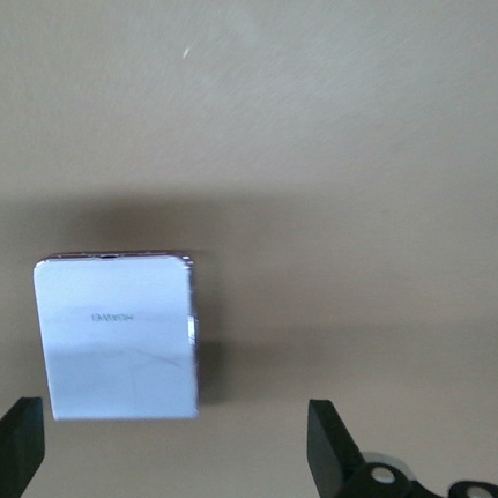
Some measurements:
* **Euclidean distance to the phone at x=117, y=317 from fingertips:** 2.5 inches
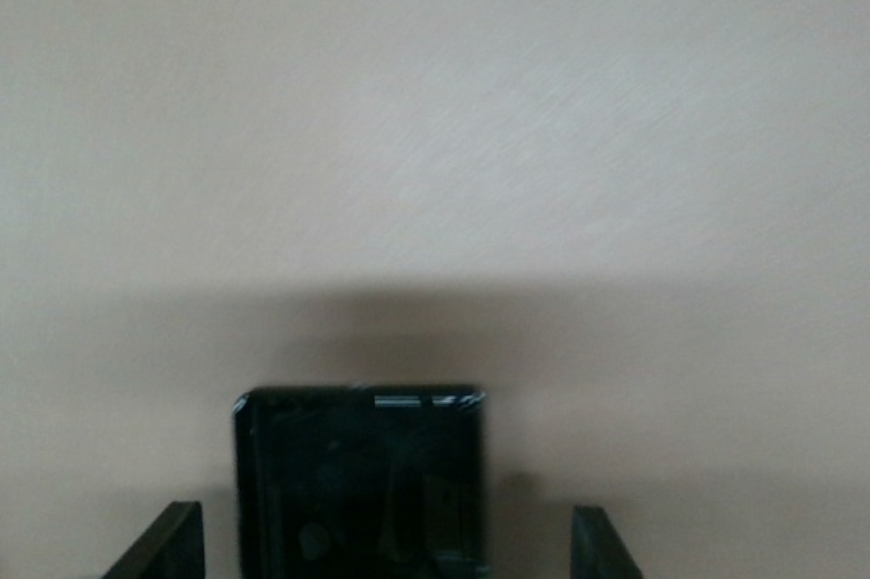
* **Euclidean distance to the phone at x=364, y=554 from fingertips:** 0.6 inches
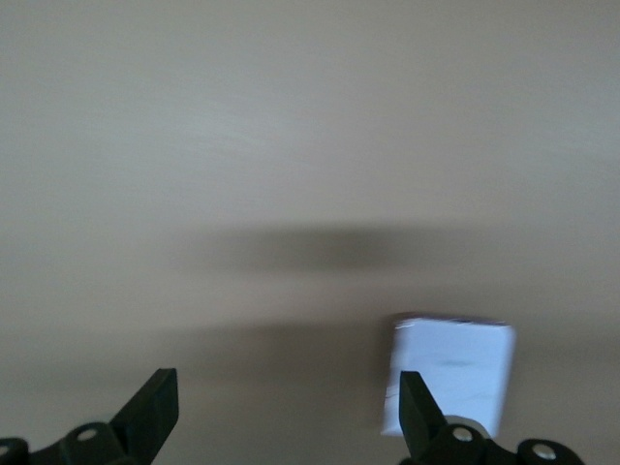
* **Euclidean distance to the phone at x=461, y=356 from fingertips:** 5.8 inches
